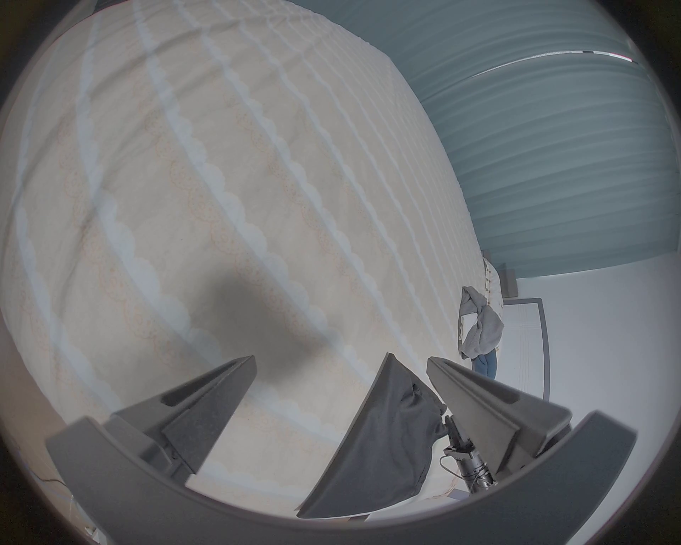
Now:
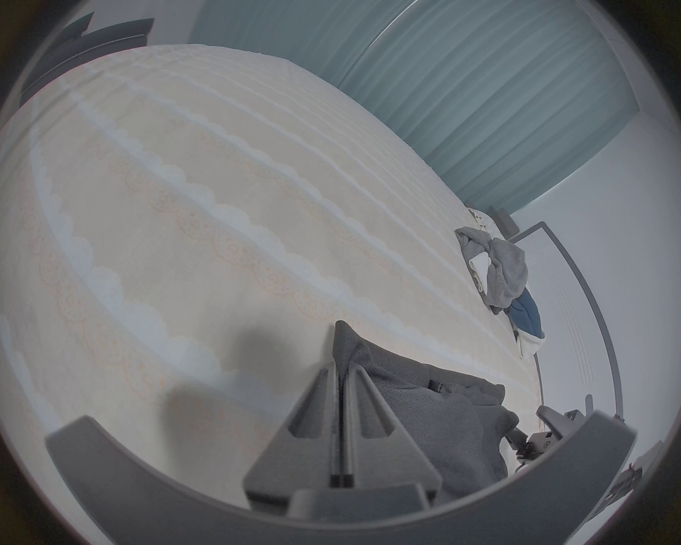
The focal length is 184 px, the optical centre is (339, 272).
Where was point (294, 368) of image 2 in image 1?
[375, 361]
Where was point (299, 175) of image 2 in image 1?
[396, 248]
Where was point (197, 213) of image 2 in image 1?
[356, 277]
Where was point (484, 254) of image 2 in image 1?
[474, 315]
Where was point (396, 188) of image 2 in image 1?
[438, 251]
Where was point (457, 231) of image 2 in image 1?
[463, 288]
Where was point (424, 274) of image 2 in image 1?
[431, 323]
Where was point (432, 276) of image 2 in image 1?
[435, 324]
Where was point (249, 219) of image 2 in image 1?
[375, 284]
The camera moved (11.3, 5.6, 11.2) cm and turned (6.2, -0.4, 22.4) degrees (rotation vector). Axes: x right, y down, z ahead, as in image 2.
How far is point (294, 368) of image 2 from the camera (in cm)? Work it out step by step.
Same point in image 1: (375, 361)
Lens distortion: too large to triangulate
Depth by eye ≈ 8.9 cm
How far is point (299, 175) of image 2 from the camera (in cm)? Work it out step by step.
Same point in image 1: (396, 248)
Lens distortion: too large to triangulate
Depth by eye ≈ 16.4 cm
